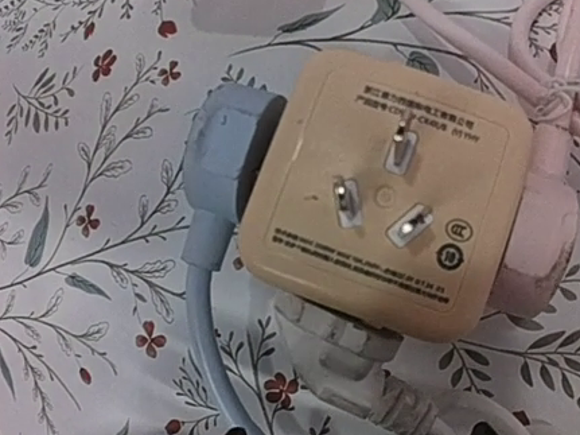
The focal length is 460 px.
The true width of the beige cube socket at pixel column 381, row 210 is 6cm.
